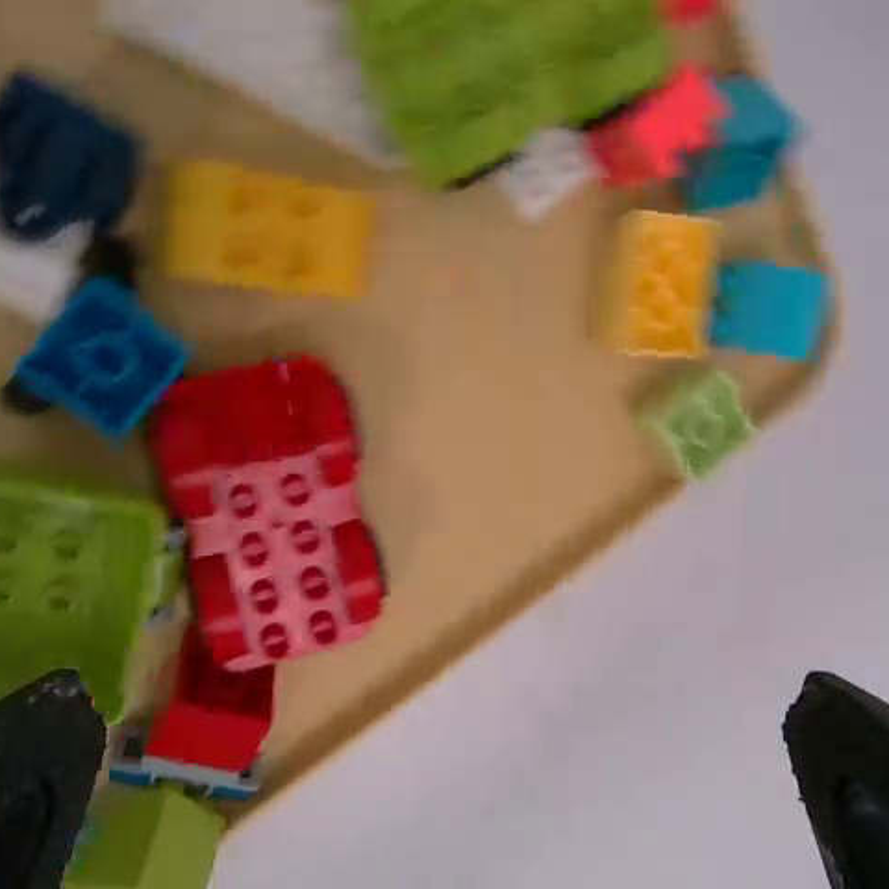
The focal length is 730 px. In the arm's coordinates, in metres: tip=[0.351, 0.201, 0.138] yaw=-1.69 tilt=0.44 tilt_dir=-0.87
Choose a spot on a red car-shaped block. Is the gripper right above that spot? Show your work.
Red car-shaped block: at (276, 510)
Where the gripper would land: (304, 506)
Error right in the image: about -0.008 m
Error up in the image: about 0.000 m
Image right, in the arm's axes = (cos(yaw), sin(yaw)) = (cos(-1.69), sin(-1.69)) = (-0.119, -0.993)
Image up, in the arm's axes = (-sin(yaw), cos(yaw)) = (0.993, -0.119)
Move = error right * image right + error up * image up = -0.008 * (-0.119, -0.993) + 0.000 * (0.993, -0.119) = (0.001, 0.008) m
New position = tip + move = (0.351, 0.201) + (0.001, 0.008) = (0.352, 0.209) m
Length of the move = sqrt(0.001^2 + 0.008^2) = 0.008 m
Lined up (within 0.02 m)? 0.008 < 0.02, so yes
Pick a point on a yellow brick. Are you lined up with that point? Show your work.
Yellow brick: at (267, 225)
Where the gripper would land: (304, 506)
Error right in the image: about -0.008 m
Error up in the image: about 0.084 m
Image right, in the arm's axes = (cos(yaw), sin(yaw)) = (cos(-1.69), sin(-1.69)) = (-0.119, -0.993)
Image up, in the arm's axes = (-sin(yaw), cos(yaw)) = (0.993, -0.119)
Move = error right * image right + error up * image up = -0.008 * (-0.119, -0.993) + 0.084 * (0.993, -0.119) = (0.084, -0.002) m
New position = tip + move = (0.351, 0.201) + (0.084, -0.002) = (0.435, 0.199) m
Length of the move = sqrt(0.084^2 + (-0.002)^2) = 0.084 m
Lined up (within 0.02 m)? 0.084 >= 0.02, so no
